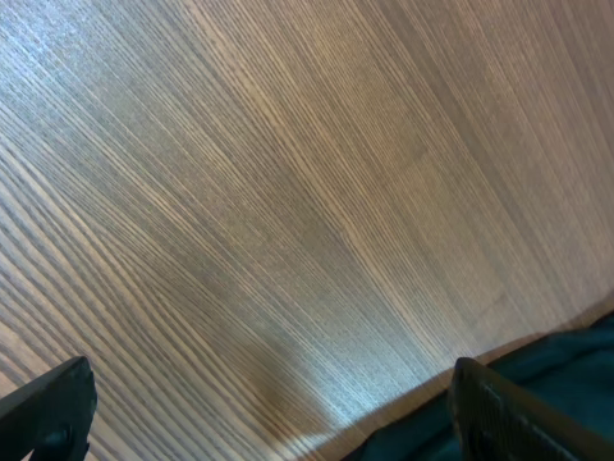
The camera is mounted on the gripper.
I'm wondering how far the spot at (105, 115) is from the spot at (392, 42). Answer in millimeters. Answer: Roughly 206 millimeters.
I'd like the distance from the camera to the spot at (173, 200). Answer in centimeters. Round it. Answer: Roughly 25 centimeters from the viewpoint.
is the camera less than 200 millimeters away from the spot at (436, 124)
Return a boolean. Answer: False
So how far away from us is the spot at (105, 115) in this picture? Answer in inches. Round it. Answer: The depth is 9 inches.
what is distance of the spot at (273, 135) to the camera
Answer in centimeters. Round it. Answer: Depth: 28 centimeters.
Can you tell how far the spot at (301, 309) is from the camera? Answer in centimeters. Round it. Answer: It's 31 centimeters away.
